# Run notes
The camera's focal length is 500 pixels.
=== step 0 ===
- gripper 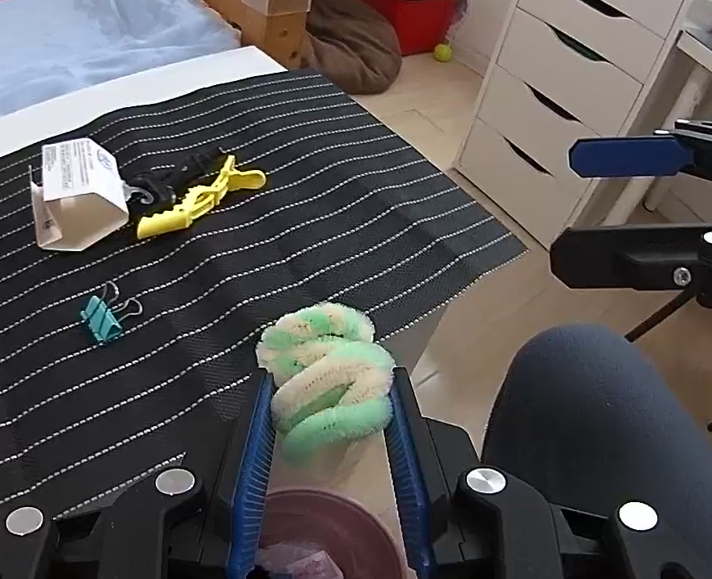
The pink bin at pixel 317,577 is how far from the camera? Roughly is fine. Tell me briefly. 58 centimeters, roughly.
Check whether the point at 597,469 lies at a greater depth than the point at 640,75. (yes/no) no
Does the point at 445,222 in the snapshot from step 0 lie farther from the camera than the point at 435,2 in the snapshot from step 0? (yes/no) no
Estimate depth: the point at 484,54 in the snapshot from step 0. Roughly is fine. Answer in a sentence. I'd say 161 centimeters.
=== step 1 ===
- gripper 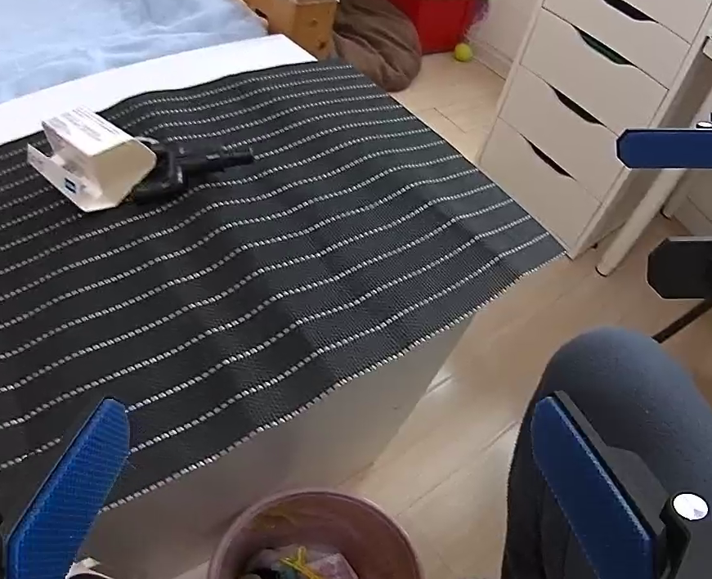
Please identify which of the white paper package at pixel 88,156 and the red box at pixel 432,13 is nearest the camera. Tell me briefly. Should be the white paper package.
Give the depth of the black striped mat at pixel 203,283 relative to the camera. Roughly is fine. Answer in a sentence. It's 27 centimeters away.
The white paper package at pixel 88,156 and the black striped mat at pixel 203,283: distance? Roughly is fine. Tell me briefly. Roughly 10 centimeters.
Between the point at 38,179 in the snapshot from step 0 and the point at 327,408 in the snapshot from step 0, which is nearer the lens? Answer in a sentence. That's the point at 327,408 in the snapshot from step 0.
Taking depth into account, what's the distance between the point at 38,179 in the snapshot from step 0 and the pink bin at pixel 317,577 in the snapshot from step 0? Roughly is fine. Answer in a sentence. It's about 56 centimeters.
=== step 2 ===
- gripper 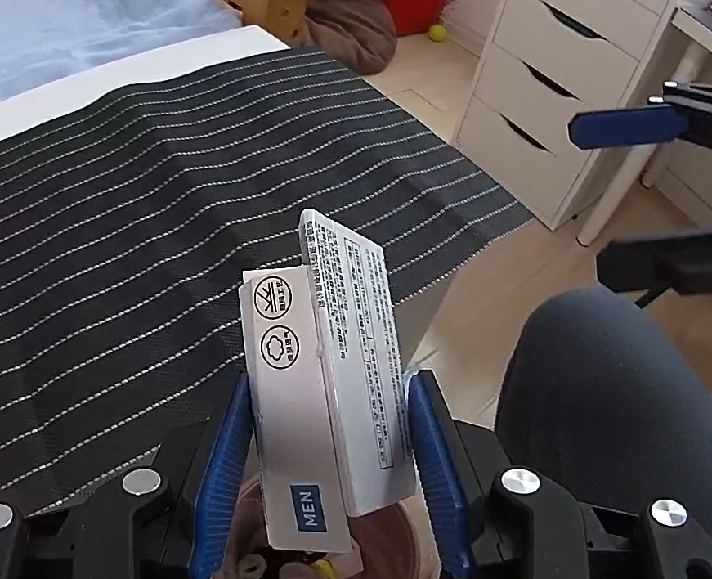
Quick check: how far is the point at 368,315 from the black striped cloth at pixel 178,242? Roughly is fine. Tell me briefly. ~22 centimeters
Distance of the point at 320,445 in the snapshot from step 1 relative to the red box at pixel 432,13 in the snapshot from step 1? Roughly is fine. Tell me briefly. Looks like 146 centimeters.
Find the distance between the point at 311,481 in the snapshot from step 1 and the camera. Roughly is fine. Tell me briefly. 57 centimeters.
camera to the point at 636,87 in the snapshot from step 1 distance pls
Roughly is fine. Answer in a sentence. That's 80 centimeters.
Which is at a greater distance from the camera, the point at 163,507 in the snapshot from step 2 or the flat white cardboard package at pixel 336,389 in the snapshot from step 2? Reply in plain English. Probably the flat white cardboard package at pixel 336,389 in the snapshot from step 2.
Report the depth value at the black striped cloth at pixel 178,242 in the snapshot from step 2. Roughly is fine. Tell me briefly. Around 30 centimeters.
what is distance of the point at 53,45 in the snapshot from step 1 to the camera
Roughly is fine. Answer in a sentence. I'd estimate 52 centimeters.
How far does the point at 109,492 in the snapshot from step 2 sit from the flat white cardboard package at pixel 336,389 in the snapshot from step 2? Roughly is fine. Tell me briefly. 5 centimeters
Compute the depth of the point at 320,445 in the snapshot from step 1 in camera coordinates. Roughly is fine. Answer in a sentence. The depth is 45 centimeters.
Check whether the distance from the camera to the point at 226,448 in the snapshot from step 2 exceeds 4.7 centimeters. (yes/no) yes
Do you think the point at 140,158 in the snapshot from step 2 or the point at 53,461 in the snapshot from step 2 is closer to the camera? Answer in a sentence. The point at 53,461 in the snapshot from step 2 is in front.
